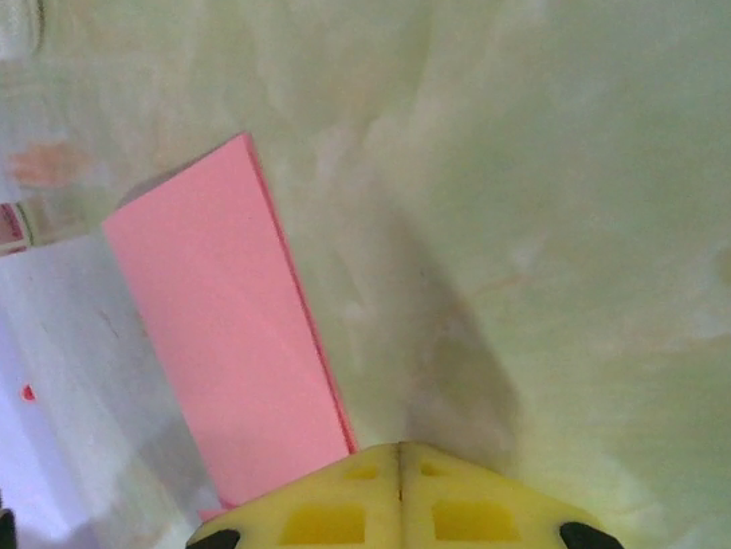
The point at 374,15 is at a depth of 6.9 centimetres.
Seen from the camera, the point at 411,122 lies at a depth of 7.1 centimetres.
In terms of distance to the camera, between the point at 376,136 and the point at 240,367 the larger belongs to the point at 240,367.
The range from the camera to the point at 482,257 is 6.9 centimetres.
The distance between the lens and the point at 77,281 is 25.5 centimetres.
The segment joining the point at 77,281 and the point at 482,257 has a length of 24.1 centimetres.
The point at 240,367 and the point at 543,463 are 9.0 centimetres apart.
